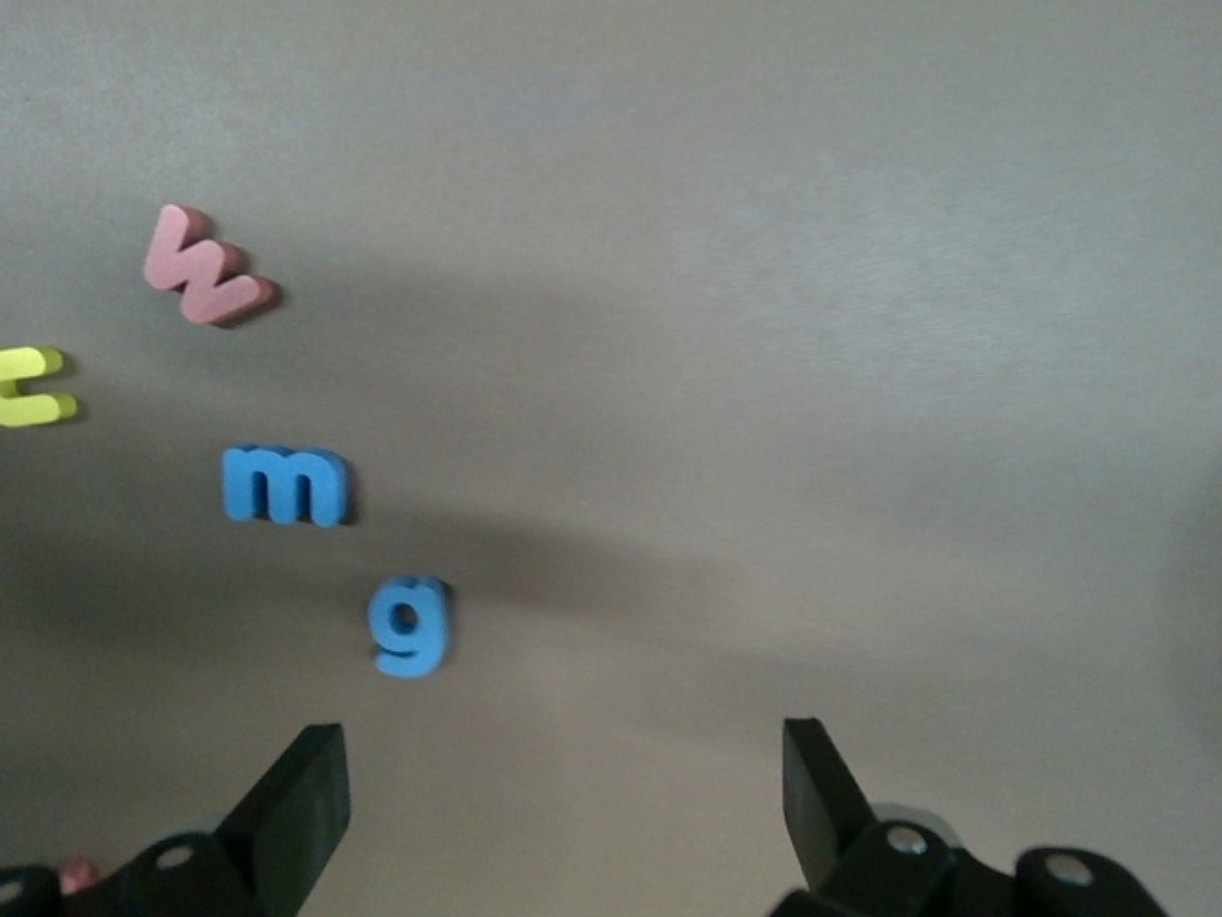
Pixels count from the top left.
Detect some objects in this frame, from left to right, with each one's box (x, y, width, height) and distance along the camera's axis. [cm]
yellow letter: [0, 346, 76, 82]; 22.4 cm
pink plastic piece: [143, 204, 134, 121]; 21.7 cm
blue letter m: [221, 445, 127, 82]; 23.3 cm
blue letter g: [369, 577, 80, 101]; 25.1 cm

